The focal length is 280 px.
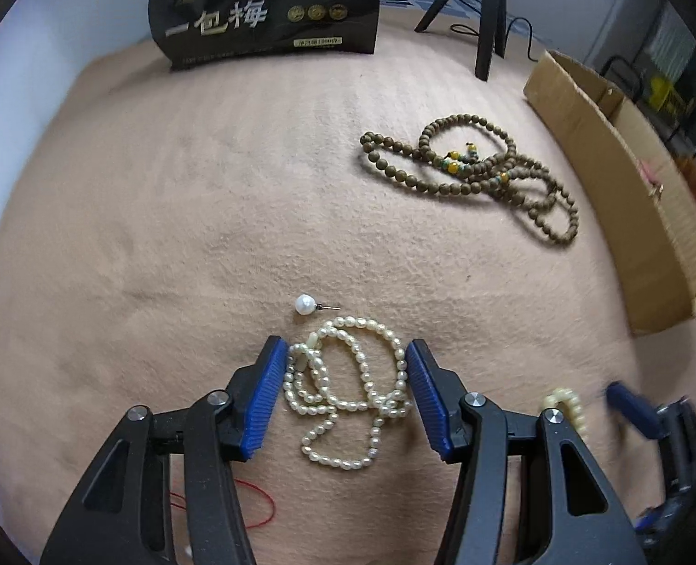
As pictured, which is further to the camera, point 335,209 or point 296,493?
point 335,209

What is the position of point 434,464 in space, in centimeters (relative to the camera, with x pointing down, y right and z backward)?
(8.2, 3.9, -10.4)

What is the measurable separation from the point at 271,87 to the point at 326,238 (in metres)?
0.152

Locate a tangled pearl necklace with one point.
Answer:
(346, 390)

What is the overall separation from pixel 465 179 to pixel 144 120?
26.6 cm

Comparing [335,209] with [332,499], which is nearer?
[332,499]

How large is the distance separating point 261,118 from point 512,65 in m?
0.339

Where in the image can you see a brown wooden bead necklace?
(474, 175)

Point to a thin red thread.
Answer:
(259, 506)

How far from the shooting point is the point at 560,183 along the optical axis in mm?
149

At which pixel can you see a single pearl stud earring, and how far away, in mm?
[305, 304], 122 mm

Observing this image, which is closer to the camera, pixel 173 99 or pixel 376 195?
pixel 376 195

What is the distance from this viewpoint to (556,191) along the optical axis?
15.3cm

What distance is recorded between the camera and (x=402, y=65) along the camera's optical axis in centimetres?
20.5

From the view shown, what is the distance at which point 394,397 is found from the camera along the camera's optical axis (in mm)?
114

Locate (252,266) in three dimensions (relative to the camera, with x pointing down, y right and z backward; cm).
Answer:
(-0.7, -4.6, -13.1)

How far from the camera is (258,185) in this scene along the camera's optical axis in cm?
14.7

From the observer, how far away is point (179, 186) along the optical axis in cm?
14.6

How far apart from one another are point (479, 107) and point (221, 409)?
0.263 m

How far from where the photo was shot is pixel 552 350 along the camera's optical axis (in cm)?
12.1

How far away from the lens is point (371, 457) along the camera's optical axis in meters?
0.104
